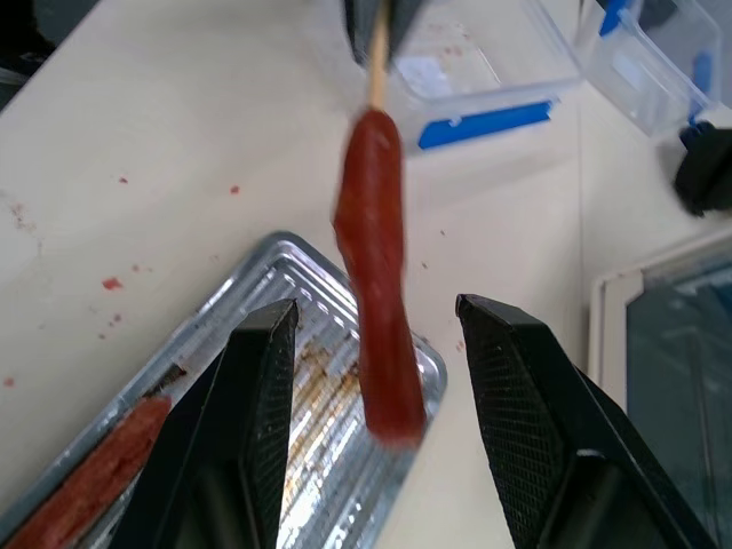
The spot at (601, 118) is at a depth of 49cm.
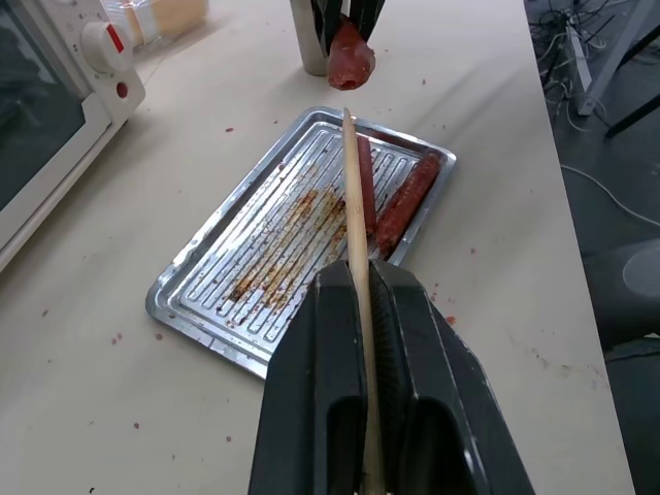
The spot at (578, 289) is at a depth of 23cm.
